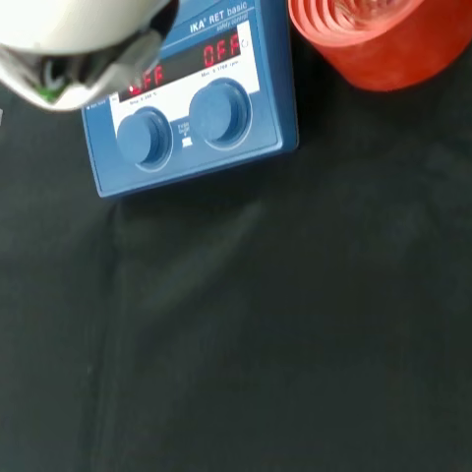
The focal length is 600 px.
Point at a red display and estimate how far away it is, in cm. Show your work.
Position in the image: (219, 48)
Opposite edges: (174, 55), (183, 77)
Span in pixels = √((183 - 174)² + (77 - 55)²) = 24 px
Real span ≈ 1.5 cm
Depth = focal length · real span / span in pixels = 600 · 1.5 / 24 = 37.5 cm
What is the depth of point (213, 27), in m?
0.355
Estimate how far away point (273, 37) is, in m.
0.341
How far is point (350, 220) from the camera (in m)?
0.324
